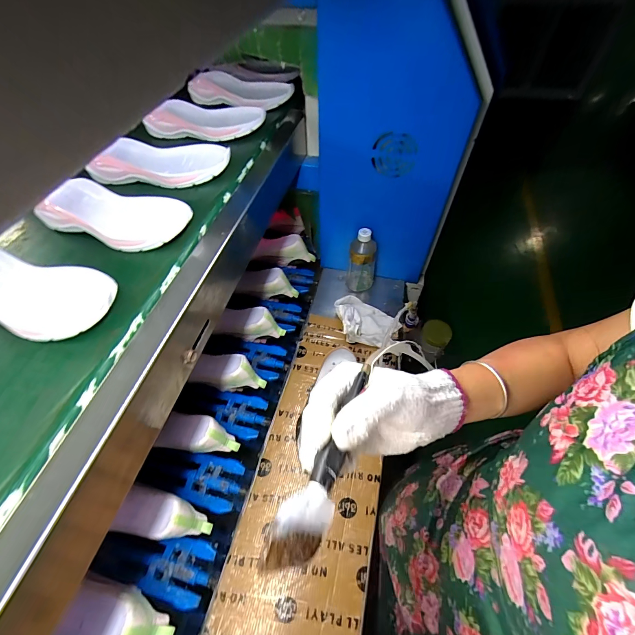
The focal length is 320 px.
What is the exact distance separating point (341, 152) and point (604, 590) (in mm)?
671

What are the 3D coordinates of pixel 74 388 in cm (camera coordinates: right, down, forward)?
(-23.2, 6.7, 30.1)

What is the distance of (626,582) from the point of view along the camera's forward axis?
5.97 inches

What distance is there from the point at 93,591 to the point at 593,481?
663mm

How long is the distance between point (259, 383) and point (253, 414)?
6.9 centimetres

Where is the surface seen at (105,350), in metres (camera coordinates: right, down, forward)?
(-0.219, 0.034, 0.325)

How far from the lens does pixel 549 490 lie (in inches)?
8.39

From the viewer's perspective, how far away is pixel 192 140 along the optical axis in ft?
1.968

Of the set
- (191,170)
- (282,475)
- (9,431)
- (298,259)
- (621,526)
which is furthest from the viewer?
(298,259)

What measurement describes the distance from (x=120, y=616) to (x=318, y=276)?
786mm

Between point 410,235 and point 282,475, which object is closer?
point 282,475

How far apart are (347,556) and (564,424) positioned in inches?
17.83

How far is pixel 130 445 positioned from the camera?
0.588 meters

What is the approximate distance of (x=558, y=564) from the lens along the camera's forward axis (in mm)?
188

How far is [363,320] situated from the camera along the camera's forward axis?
2.577 ft

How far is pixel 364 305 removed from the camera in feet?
2.653

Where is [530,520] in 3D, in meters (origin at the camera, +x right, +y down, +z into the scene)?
(0.149, 0.142, 0.221)

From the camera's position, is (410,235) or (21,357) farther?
(410,235)

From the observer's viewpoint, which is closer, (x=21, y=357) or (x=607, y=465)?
(x=607, y=465)

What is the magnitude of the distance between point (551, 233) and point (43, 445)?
193.3 cm

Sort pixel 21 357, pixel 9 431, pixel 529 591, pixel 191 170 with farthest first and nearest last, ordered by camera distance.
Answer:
pixel 191 170
pixel 21 357
pixel 9 431
pixel 529 591

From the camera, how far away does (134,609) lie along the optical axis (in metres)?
0.453

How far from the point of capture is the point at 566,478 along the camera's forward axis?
0.666ft
